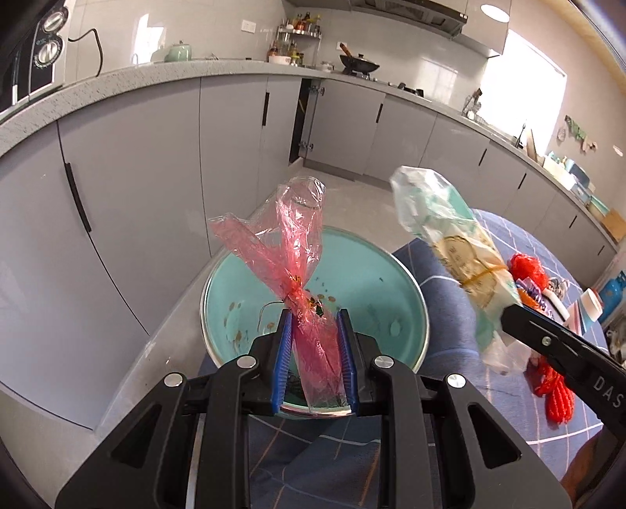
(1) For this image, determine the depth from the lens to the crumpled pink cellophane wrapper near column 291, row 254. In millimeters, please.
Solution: about 133 mm
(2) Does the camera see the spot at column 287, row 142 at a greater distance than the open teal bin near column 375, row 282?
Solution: yes
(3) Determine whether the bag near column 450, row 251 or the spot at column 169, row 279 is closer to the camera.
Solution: the bag near column 450, row 251
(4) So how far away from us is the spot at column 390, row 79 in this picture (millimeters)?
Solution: about 1595 mm
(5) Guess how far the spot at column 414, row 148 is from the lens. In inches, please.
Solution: about 58.3 in
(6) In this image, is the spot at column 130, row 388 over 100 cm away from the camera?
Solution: no
